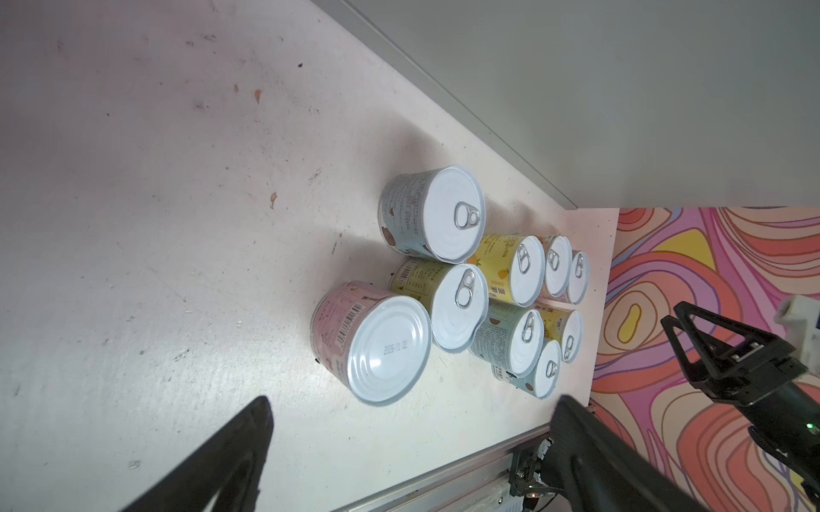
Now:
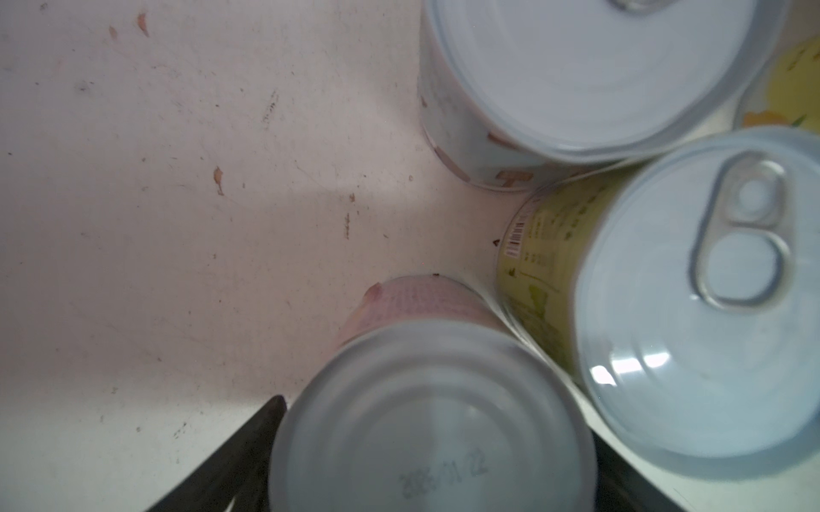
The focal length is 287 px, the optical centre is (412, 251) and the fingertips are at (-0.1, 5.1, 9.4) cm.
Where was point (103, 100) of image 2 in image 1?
[212, 120]
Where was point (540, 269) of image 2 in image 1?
[418, 288]
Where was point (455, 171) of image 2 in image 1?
[388, 240]
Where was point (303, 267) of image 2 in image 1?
[305, 263]
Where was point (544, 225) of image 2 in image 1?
[420, 273]
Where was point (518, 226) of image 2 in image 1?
[405, 270]
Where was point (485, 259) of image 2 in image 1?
[385, 280]
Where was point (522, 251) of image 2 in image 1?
[408, 280]
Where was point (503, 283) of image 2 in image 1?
[395, 291]
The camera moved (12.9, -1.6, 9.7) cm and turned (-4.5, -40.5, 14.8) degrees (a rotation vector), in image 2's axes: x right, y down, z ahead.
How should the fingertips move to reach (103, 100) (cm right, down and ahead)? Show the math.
Match in image 1: (212, 120)
Lens distortion: small
Corrected for the turn = (212, 120) rotated by (4.5, 40.5, -14.8) degrees = (413, 144)
Disparity in x = 413 - 103 = 310 px
Pixels from centre = 413 - 412 = 1 px
Depth = (focal length * move right - pixels from centre * move ahead) / disparity = (287 * 12.9 - 1 * 9.7) / 310 = (3702.3 - 9.7) / 310 = 3692.6 / 310 = 11.9 cm
Right of the camera: about -12.9 cm
Down from the camera: about -5.9 cm
From the fingertips = (right, down, depth) - fingertips = (-12.9, -5.9, 11.9) - (-0.1, 5.1, 9.4) = (-12.8, -11.0, 2.5) cm
Between the fingers? no
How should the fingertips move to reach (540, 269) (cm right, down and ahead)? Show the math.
Match in image 1: (418, 288)
Lens distortion: small
Corrected for the turn = (418, 288) rotated by (4.5, 40.5, -14.8) degrees = (675, 236)
Disparity in x = 675 - 540 = 135 px
Pixels from centre = 675 - 412 = 263 px
Depth = (focal length * move right - pixels from centre * move ahead) / disparity = (287 * 12.9 - 263 * 9.7) / 135 = (3702.3 - 2551.1) / 135 = 1151.2 / 135 = 8.5 cm
Right of the camera = (x - centre x) * depth / focal length = (540 - 412) * 8.5 / 287 = 3.8 cm
Down from the camera = (y - centre y) * depth / focal length = (269 - 251) * 8.5 / 287 = 0.5 cm
From the fingertips = (right, down, depth) - fingertips = (3.8, 0.5, 8.5) - (-0.1, 5.1, 9.4) = (3.9, -4.6, -0.9) cm
Between the fingers? no
